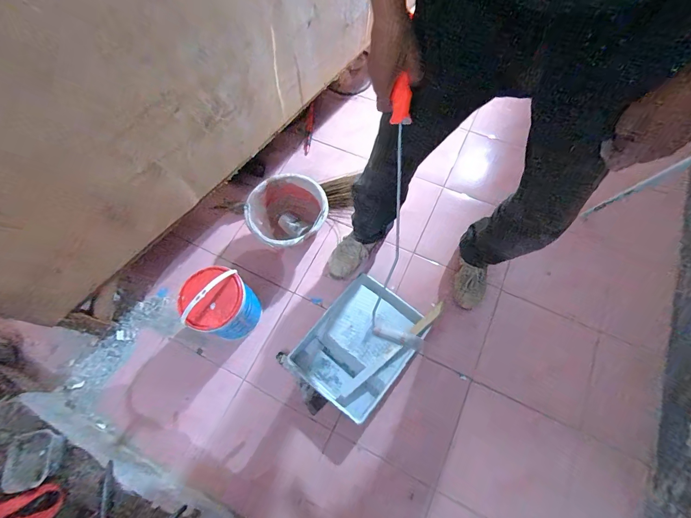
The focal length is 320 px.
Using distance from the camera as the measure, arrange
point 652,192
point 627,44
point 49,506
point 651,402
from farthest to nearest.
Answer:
point 652,192
point 651,402
point 49,506
point 627,44

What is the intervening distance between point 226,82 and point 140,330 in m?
0.77

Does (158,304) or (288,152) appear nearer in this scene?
(158,304)

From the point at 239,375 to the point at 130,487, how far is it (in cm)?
33.0

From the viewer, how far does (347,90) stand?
4.576 feet

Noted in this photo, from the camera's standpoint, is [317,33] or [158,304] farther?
[158,304]

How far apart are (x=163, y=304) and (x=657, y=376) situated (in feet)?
4.88

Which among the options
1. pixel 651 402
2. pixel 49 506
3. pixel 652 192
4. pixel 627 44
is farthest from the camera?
pixel 652 192

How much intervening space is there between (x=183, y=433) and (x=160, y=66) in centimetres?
91.5

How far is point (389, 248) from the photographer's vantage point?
108.7 centimetres

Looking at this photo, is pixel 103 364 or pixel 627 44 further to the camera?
pixel 103 364

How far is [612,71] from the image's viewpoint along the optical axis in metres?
0.43

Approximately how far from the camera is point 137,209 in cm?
77.2

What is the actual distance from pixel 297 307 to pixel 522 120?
970mm

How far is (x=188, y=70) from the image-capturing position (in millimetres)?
676

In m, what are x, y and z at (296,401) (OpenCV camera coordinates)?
(-0.138, 0.406, 0.902)

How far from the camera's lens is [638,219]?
3.522 feet

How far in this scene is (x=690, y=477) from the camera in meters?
0.71

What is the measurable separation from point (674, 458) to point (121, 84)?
146.7 cm

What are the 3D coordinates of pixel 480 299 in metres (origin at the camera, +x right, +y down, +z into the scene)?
(0.425, 0.128, 0.994)

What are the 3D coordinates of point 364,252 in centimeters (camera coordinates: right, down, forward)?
(6.4, -2.1, 102.9)

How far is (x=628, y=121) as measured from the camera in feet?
1.43

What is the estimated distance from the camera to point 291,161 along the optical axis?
1.24 metres
